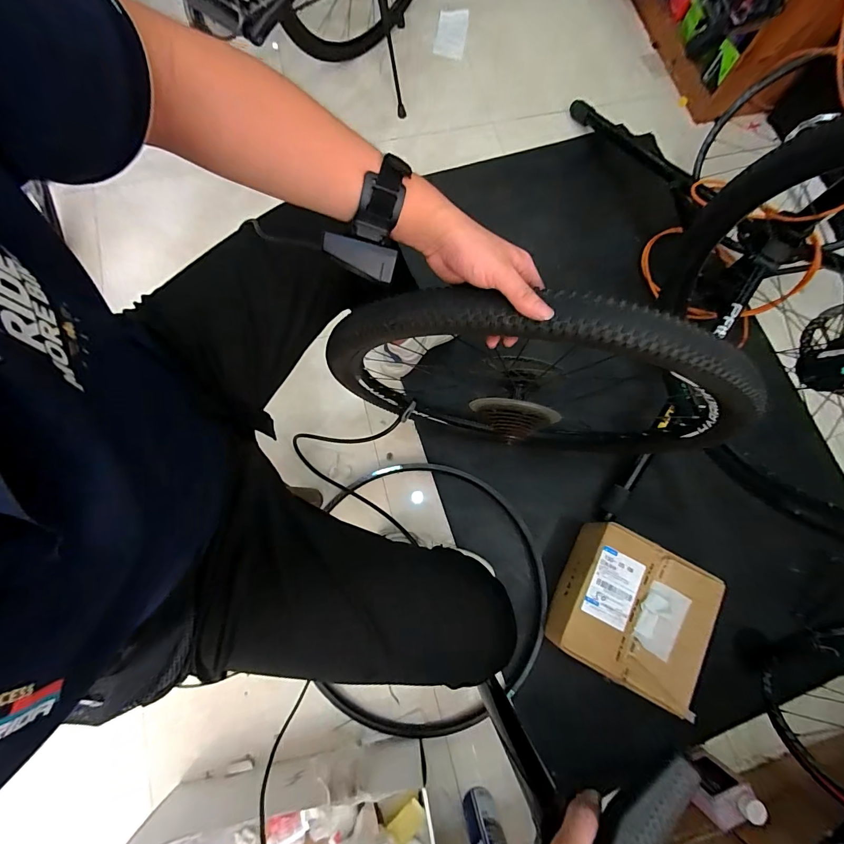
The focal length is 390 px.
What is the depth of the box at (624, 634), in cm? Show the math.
Edge pixels: (562, 572), (707, 651)
True span ~ 34.6 cm
Apparent span = sqrt((707 - 562)**2 + (651 - 572)**2) = 165 px
Distance from the camera = focal length * true span / apparent span = 390 * 34.6 / 165 = 81.8 cm
